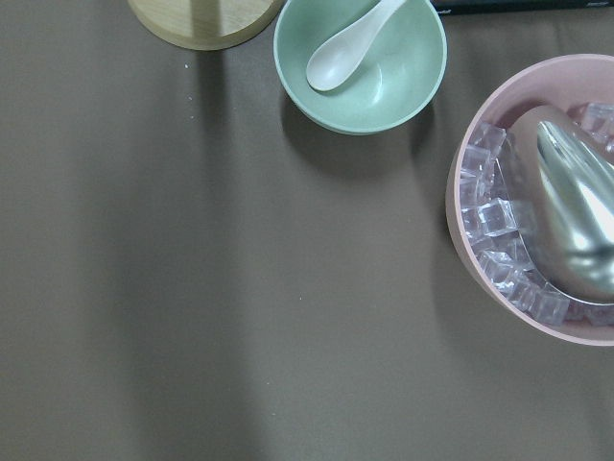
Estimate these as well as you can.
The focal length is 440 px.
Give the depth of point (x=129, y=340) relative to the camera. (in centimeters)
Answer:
Maybe 36.7 centimeters.
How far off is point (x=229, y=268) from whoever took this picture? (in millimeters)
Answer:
About 376 millimeters.
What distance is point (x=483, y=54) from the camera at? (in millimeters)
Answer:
Estimated at 405 millimeters.
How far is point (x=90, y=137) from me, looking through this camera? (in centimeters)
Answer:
Around 38.4 centimeters.
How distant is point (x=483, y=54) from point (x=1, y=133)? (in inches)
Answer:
It comes to 17.0 inches.
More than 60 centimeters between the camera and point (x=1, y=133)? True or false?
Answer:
False.
